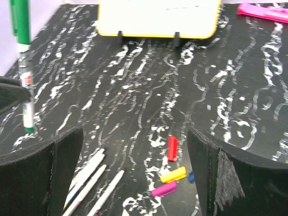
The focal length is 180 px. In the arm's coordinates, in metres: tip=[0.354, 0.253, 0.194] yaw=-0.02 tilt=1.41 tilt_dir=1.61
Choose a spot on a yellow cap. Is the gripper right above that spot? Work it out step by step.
Yellow cap: pixel (173, 174)
Going straight down, the gripper lands at: (171, 169)
Error right in the picture ≈ 0.004 m
Error up in the picture ≈ -0.010 m
Picture right, in the arm's axes = (cos(yaw), sin(yaw)) = (cos(-0.02), sin(-0.02)) = (1.000, -0.020)
Picture up, in the arm's axes = (-sin(yaw), cos(yaw)) = (0.020, 1.000)
Move = error right · picture right + error up · picture up = 0.004 · (1.000, -0.020) + (-0.010) · (0.020, 1.000) = (0.004, -0.010) m
New position = tip + move = (0.354, 0.253) + (0.004, -0.010) = (0.358, 0.243) m
Distance to move = √(0.004² + (-0.010)²) = 0.011 m
Lined up (within 0.02 m)? 0.011 < 0.02, so yes
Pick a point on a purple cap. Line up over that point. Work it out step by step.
Purple cap: pixel (164, 188)
Going straight down, the gripper lands at: (171, 169)
Error right in the picture ≈ -0.011 m
Error up in the picture ≈ -0.029 m
Picture right, in the arm's axes = (cos(yaw), sin(yaw)) = (cos(-0.02), sin(-0.02)) = (1.000, -0.020)
Picture up, in the arm's axes = (-sin(yaw), cos(yaw)) = (0.020, 1.000)
Move = error right · picture right + error up · picture up = -0.011 · (1.000, -0.020) + (-0.029) · (0.020, 1.000) = (-0.012, -0.029) m
New position = tip + move = (0.354, 0.253) + (-0.012, -0.029) = (0.342, 0.224) m
Distance to move = √((-0.012)² + (-0.029)²) = 0.031 m
Already lined up (within 0.02 m)? 0.031 ≥ 0.02, so no
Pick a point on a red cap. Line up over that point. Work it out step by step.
Red cap: pixel (172, 147)
Going straight down, the gripper lands at: (171, 169)
Error right in the picture ≈ 0.006 m
Error up in the picture ≈ 0.034 m
Picture right, in the arm's axes = (cos(yaw), sin(yaw)) = (cos(-0.02), sin(-0.02)) = (1.000, -0.020)
Picture up, in the arm's axes = (-sin(yaw), cos(yaw)) = (0.020, 1.000)
Move = error right · picture right + error up · picture up = 0.006 · (1.000, -0.020) + 0.034 · (0.020, 1.000) = (0.007, 0.034) m
New position = tip + move = (0.354, 0.253) + (0.007, 0.034) = (0.361, 0.287) m
Distance to move = √(0.007² + 0.034²) = 0.035 m
Already lined up (within 0.02 m)? 0.035 ≥ 0.02, so no
